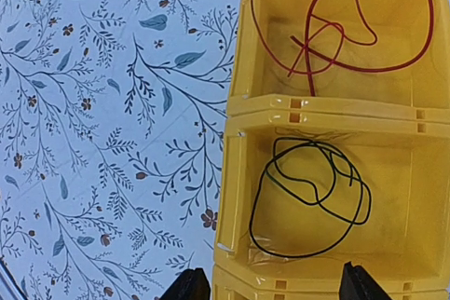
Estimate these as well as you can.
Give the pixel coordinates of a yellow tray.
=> (341,111)
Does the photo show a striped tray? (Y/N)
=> N
